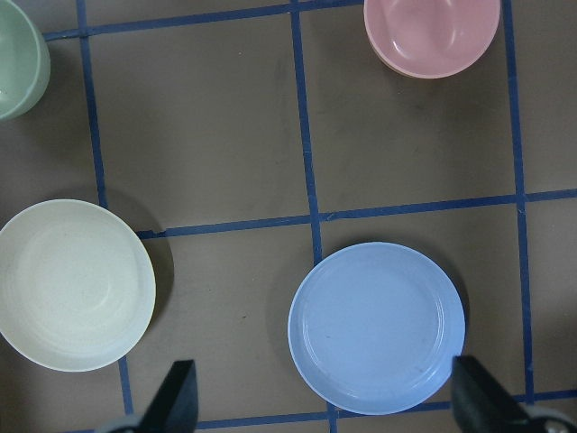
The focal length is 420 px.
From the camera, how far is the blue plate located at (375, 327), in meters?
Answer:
0.492 m
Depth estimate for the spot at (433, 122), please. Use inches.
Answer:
18.8 in
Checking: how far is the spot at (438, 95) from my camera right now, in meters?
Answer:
0.475 m
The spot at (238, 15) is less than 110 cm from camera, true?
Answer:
yes
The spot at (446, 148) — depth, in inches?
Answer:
18.9 in
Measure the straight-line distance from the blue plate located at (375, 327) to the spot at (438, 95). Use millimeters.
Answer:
278 mm
